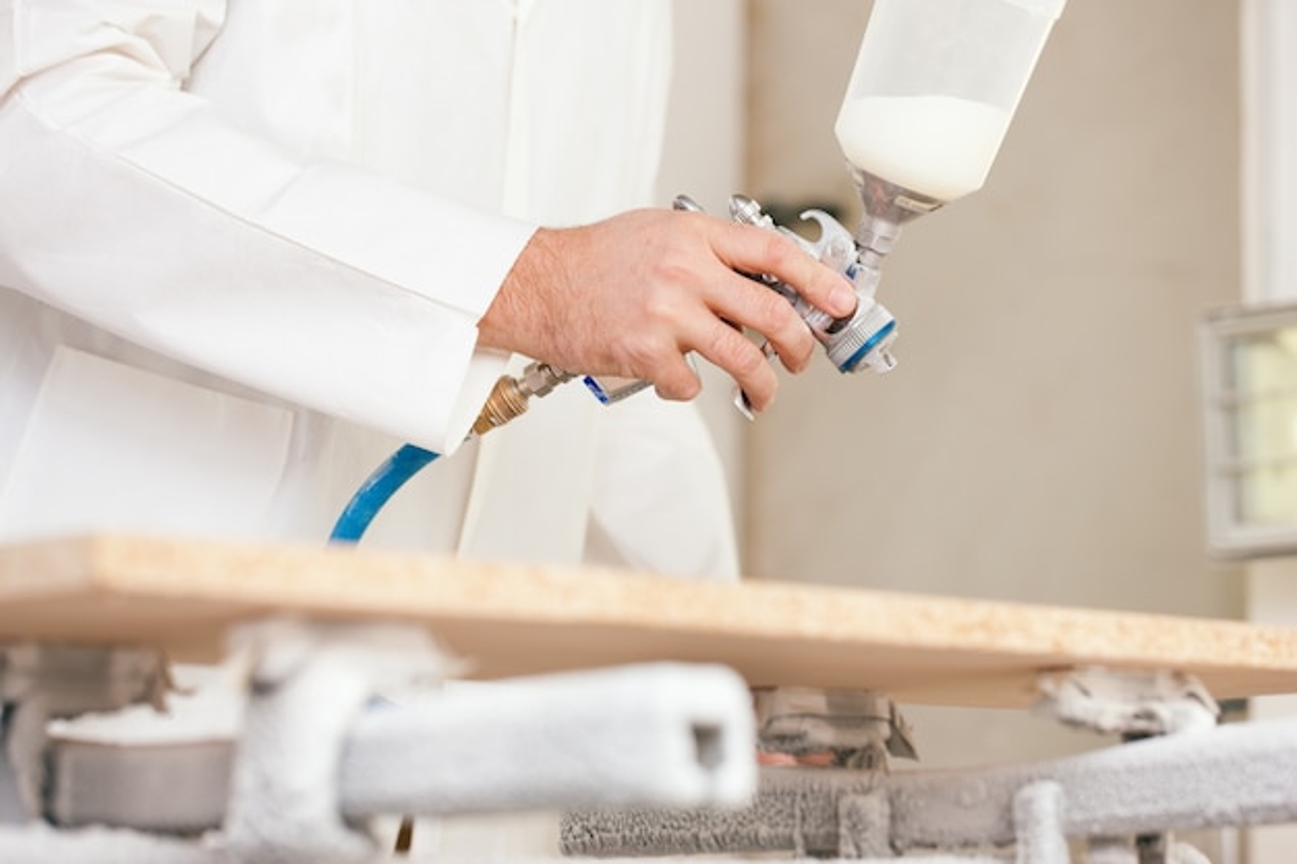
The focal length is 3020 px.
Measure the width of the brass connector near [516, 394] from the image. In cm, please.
1.9 centimetres
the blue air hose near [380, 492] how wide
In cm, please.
1.3 centimetres
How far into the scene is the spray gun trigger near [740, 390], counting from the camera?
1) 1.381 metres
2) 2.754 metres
1
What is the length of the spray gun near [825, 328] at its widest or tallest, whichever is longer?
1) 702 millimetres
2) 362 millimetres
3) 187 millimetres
3
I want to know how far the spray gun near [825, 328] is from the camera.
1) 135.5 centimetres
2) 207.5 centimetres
1
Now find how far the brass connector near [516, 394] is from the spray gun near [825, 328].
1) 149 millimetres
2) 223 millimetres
1
